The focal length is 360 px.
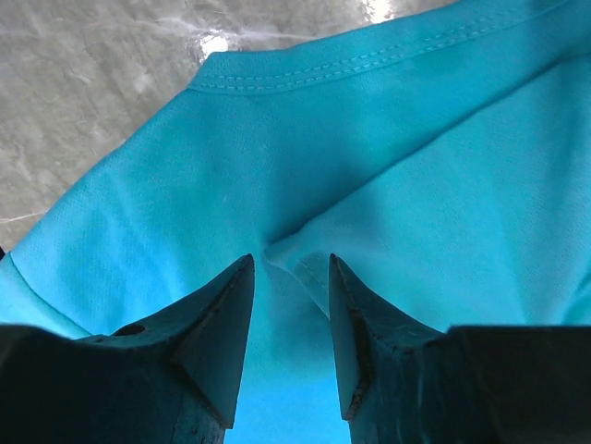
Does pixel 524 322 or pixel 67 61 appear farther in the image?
pixel 524 322

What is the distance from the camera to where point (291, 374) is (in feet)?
0.620

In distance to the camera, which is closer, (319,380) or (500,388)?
(500,388)

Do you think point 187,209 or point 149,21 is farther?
point 187,209

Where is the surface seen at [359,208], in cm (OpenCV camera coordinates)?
(2.4, -0.5, 15.0)

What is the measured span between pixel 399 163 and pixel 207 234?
0.089 metres

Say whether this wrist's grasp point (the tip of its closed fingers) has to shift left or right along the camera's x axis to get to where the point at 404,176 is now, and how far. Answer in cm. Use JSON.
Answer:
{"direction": "right", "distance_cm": 4.6}

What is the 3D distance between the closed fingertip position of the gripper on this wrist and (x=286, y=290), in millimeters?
29

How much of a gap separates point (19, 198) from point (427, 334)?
0.600 feet

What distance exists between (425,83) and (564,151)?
0.058 metres

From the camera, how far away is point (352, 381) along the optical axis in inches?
3.15

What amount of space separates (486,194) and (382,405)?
0.112m

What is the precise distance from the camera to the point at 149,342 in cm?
6.3

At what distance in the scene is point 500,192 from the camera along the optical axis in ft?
0.474

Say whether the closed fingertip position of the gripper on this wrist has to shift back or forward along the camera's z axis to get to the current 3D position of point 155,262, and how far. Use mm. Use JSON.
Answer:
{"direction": "forward", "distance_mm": 23}

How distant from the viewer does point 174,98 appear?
0.464 ft

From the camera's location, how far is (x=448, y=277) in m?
0.160

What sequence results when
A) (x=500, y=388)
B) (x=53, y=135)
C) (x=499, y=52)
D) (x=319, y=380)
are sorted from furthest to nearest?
(x=319, y=380)
(x=53, y=135)
(x=499, y=52)
(x=500, y=388)

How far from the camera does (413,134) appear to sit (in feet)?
0.461

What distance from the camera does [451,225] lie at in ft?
0.495

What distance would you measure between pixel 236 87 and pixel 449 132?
8.2 centimetres

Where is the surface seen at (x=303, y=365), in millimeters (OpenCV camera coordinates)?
(0, 75, 187)

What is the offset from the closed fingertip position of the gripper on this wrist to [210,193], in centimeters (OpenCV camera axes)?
(-3.5, -3.0, 0.7)

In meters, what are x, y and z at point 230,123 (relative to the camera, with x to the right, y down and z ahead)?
(-0.028, -0.038, 0.143)

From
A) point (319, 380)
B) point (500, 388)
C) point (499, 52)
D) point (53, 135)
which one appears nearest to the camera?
point (500, 388)

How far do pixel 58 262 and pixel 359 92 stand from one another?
15.5cm

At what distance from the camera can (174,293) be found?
0.180 m
